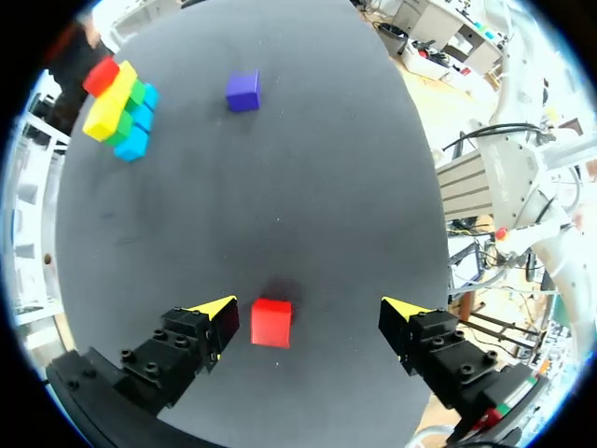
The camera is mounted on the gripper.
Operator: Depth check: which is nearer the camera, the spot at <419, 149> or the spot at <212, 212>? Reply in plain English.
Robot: I'd say the spot at <212, 212>.
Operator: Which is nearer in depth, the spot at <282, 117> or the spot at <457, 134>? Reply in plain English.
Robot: Looks like the spot at <282, 117>.
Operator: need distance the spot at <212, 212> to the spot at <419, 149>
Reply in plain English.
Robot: Around 23.1 cm, point to point.
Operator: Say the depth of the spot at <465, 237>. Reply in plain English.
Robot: 68.4 cm or so.
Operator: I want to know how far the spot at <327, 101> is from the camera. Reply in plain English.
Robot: Approximately 18.3 cm.
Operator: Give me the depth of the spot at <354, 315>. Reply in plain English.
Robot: About 16.7 cm.
